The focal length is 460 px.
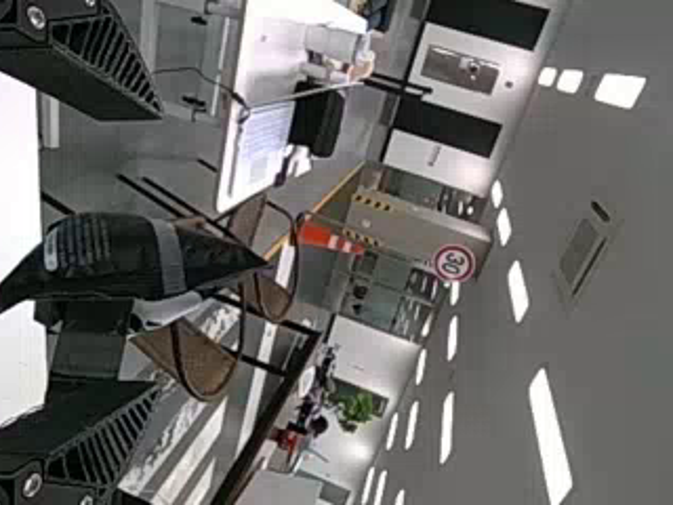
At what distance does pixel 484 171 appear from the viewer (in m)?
8.648

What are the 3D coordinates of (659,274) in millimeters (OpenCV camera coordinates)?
(1989, 136, 2806)

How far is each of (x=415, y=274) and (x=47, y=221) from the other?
29.072 ft

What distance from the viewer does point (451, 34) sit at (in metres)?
7.985

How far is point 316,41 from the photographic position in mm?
1368

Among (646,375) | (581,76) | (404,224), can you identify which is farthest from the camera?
(404,224)

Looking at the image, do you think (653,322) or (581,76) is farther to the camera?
(581,76)

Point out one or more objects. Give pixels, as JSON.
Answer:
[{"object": "packet", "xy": [110, 257]}]

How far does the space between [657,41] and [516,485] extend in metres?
4.024

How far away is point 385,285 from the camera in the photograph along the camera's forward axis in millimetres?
10175

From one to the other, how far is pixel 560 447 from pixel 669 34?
3443mm

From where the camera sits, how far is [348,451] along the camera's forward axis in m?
9.981

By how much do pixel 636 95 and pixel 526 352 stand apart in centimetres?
255.9

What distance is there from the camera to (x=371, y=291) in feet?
33.797

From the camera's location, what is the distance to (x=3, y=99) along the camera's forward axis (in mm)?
451

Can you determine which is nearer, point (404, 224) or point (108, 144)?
point (108, 144)

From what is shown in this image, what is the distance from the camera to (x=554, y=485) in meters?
3.164

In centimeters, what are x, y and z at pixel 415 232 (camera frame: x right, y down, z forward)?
(130.6, -33.3, 758.0)
